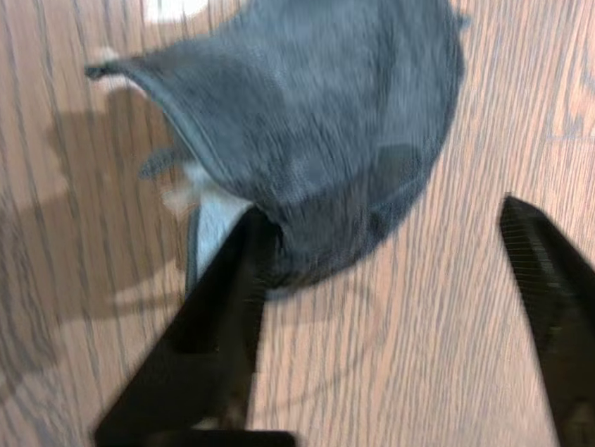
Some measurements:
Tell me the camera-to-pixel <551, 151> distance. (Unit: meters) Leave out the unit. 0.249
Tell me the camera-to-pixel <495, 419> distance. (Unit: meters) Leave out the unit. 0.340
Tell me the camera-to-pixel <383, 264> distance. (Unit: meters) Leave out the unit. 0.252
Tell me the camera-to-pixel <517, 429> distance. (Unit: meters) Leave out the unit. 0.354
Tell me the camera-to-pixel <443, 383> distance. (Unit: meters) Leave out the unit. 0.305
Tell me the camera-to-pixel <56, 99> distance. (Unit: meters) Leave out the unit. 0.184
